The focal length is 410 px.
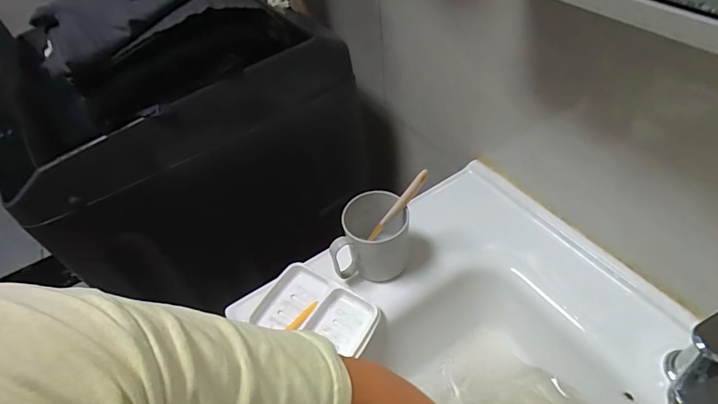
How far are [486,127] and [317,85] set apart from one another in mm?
276

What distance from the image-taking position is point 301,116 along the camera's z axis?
656 millimetres

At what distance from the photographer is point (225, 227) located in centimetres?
76.0

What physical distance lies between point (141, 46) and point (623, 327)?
0.646 m

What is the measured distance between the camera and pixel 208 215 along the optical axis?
73.0cm

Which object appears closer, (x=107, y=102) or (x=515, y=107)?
(x=107, y=102)

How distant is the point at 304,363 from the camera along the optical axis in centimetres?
27.3

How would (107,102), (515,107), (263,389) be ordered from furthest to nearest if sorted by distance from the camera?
(515,107)
(107,102)
(263,389)

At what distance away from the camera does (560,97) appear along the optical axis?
544 millimetres

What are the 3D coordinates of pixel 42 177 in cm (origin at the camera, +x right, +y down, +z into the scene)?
(-36.2, -2.8, 47.2)

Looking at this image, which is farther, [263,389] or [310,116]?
[310,116]

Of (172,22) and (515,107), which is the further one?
(515,107)

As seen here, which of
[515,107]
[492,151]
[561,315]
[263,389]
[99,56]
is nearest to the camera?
[263,389]

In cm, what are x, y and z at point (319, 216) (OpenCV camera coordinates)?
(-7.8, 2.8, 82.8)

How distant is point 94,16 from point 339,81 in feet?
1.053

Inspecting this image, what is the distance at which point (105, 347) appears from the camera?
17.5 centimetres

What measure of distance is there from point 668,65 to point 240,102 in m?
0.634

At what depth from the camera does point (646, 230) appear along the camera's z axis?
0.567 metres

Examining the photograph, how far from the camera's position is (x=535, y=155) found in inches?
25.42

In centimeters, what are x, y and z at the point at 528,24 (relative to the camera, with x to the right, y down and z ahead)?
(18.3, -19.1, 44.4)

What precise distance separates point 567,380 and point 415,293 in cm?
22.9

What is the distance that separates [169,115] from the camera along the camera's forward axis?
51.2cm

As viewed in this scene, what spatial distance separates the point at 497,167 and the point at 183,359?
0.571 m
